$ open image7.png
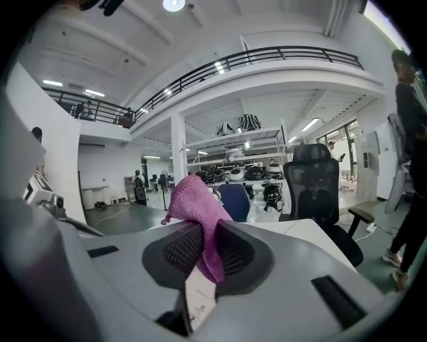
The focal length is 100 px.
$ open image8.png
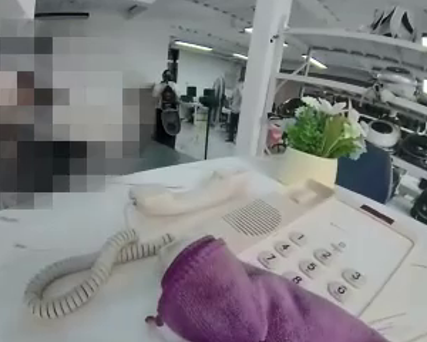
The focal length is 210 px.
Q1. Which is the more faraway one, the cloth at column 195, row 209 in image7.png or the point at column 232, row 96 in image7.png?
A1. point at column 232, row 96 in image7.png

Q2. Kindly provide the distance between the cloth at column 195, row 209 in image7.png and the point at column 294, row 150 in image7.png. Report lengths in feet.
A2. 3.3

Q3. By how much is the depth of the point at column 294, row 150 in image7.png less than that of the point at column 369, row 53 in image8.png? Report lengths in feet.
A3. 3.1

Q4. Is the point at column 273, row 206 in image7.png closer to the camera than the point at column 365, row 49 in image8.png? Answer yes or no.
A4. Yes

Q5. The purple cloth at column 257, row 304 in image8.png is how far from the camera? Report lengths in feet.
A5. 0.3

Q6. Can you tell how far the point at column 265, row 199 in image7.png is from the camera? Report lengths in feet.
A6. 5.1

